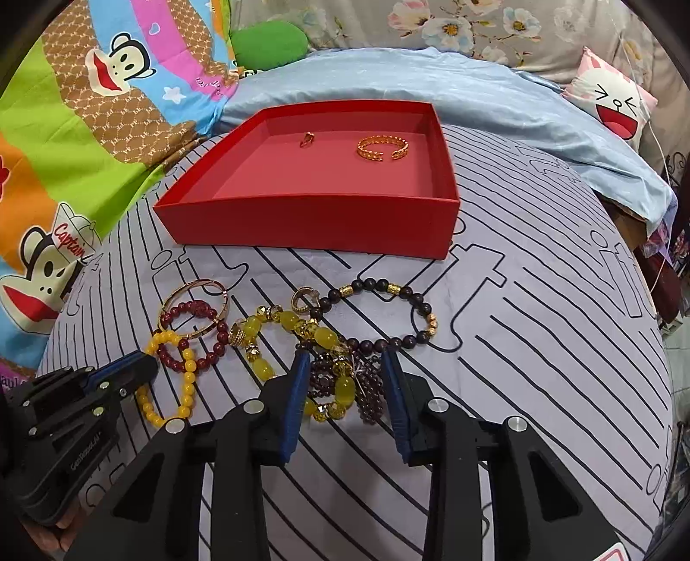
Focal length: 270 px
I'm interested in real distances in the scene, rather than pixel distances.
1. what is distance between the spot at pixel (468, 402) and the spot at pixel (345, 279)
approx. 10.9 centimetres
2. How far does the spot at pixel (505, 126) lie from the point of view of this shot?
approx. 35.4 centimetres
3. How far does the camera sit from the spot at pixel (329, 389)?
approx. 13.5 centimetres
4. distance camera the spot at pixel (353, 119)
approx. 31.2 centimetres
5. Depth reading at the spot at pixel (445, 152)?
approx. 18.2 centimetres
